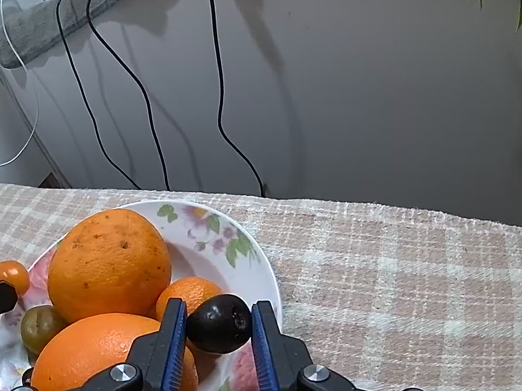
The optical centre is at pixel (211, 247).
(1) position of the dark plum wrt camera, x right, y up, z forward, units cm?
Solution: (0.1, -3.3, 11.0)
